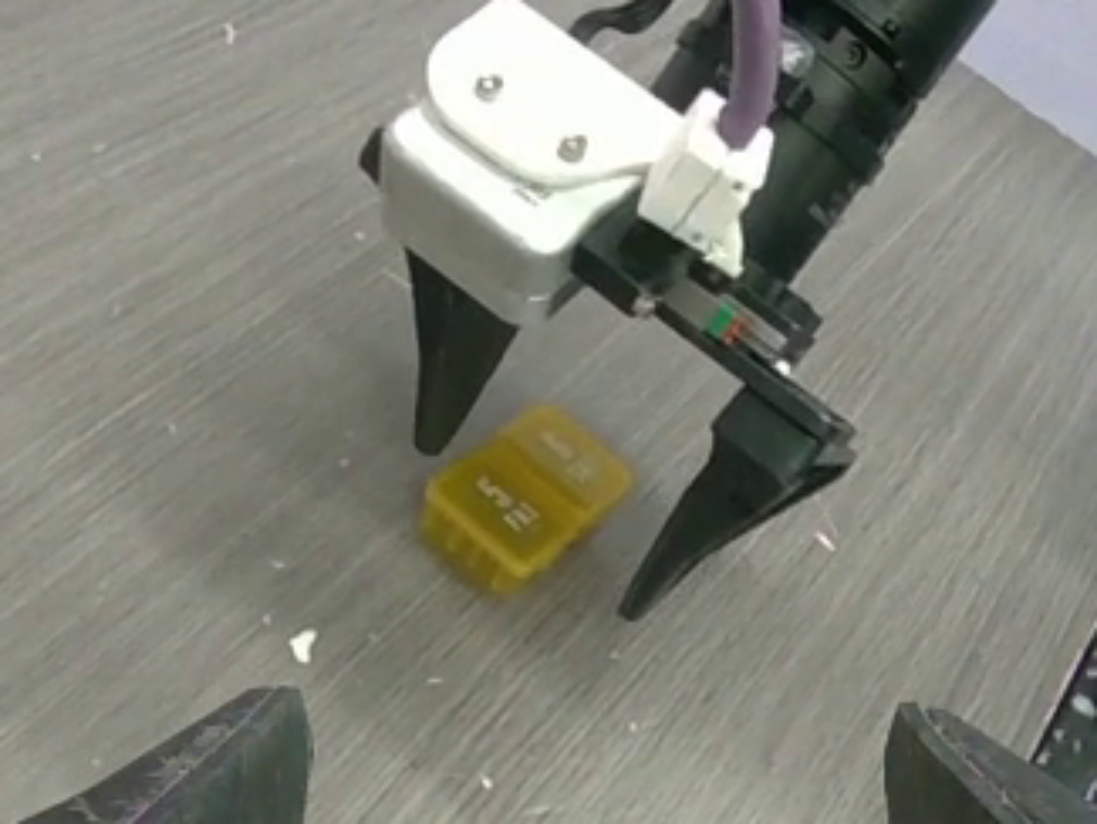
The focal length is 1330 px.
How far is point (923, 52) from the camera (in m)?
0.30
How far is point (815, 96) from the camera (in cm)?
29.4
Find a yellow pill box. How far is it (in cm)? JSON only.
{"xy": [511, 508], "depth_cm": 38.6}
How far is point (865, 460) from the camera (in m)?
0.48
